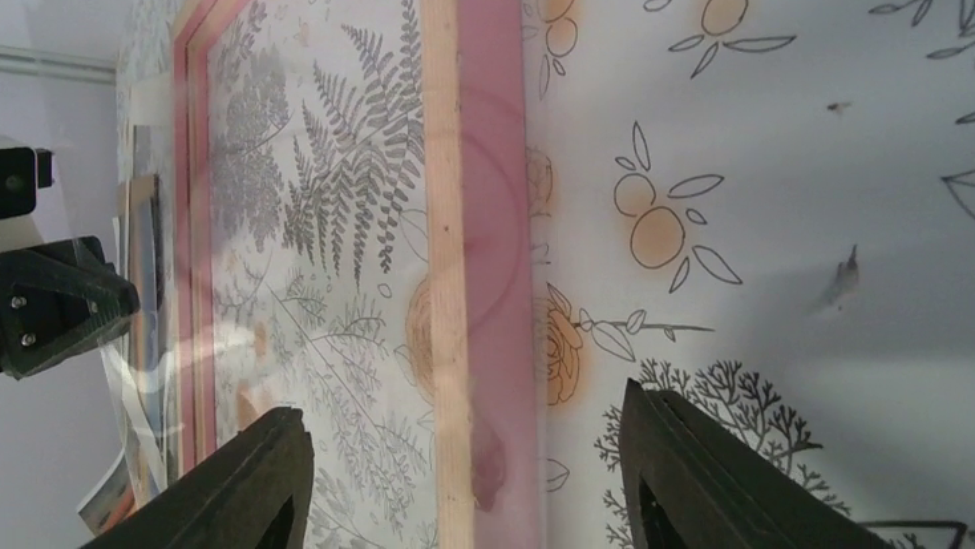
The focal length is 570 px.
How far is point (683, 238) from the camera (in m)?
0.107
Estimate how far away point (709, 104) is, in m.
0.102
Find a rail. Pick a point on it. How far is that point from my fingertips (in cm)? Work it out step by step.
Where the fingertips would meet: at (464, 438), depth ≈ 9.5 cm
Rail: at (472, 110), depth ≈ 13.2 cm
Ahead = object depth − fingertip depth = 13.2 − 9.5 = 3.7 cm
Right of the fingertips ≈ 0.3 cm
Down from the fingertips ≈ -6.2 cm
Distance = √(ahead² + right² + down²) = √(3.7² + 0.3² + (-6.2)²) = 7.2 cm
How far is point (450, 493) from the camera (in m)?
0.134
